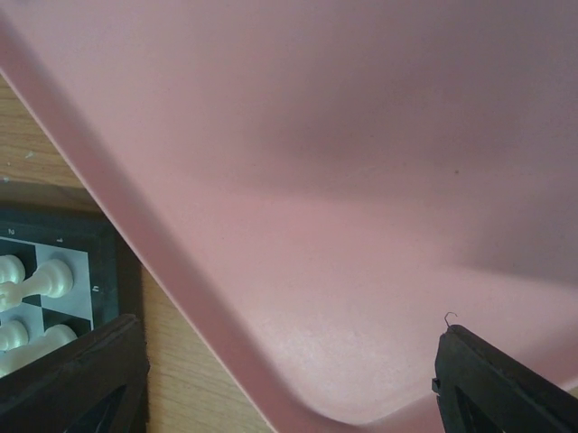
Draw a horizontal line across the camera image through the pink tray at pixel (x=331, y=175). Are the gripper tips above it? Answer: no
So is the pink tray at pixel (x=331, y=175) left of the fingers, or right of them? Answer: right
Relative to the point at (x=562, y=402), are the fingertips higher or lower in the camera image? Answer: higher
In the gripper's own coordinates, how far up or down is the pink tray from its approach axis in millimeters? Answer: 30 mm up
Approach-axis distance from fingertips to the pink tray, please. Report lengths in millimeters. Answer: 50 mm
